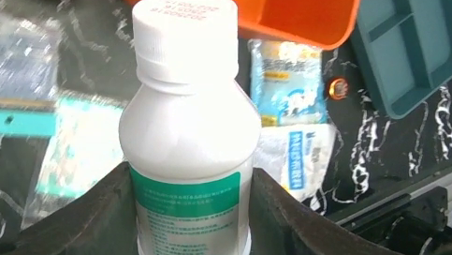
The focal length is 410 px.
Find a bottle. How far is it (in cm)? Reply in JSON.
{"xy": [190, 120], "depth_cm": 11.4}
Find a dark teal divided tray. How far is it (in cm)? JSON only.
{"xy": [411, 34], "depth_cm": 48.3}
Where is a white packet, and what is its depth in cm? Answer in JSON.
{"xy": [292, 154], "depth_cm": 42.8}
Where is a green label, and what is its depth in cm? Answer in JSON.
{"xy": [210, 198], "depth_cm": 12.2}
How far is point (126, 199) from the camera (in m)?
0.119
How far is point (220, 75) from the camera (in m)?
0.112
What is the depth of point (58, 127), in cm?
35.1
